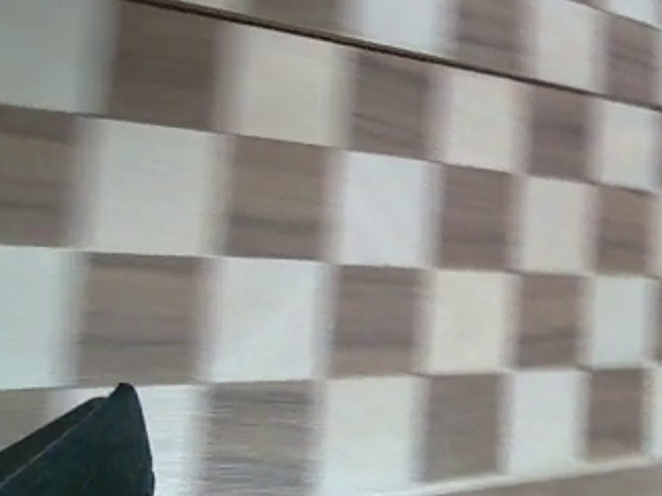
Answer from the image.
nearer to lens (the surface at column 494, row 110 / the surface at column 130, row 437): the surface at column 130, row 437
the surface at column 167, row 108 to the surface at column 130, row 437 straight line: 4.4 inches
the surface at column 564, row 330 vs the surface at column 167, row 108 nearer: the surface at column 167, row 108
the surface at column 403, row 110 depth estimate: 8.7 inches
